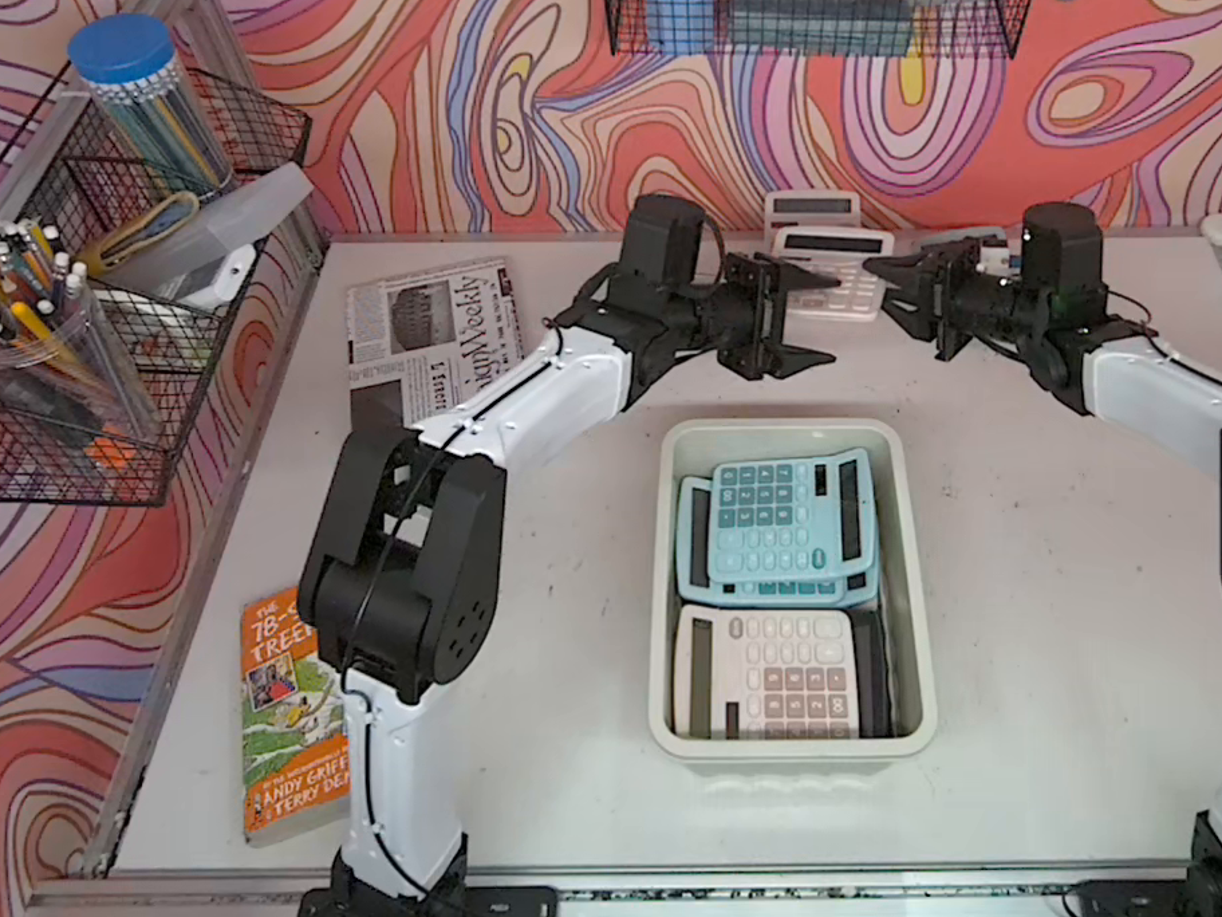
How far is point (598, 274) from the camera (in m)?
0.76
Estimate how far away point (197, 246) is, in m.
0.73
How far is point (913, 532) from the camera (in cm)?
81.5
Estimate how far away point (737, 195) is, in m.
1.22
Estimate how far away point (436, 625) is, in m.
0.52
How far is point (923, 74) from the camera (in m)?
1.10
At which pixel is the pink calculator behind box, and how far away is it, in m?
(738, 670), 0.798 m
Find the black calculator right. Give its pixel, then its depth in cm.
(871, 645), 81.3 cm
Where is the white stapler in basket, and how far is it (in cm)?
(205, 267), 73.7 cm
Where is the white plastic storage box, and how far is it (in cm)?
(791, 630), 82.0 cm
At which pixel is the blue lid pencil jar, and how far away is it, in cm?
(129, 59), 70.2 cm
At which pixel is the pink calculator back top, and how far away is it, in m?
(784, 209), 1.220 m
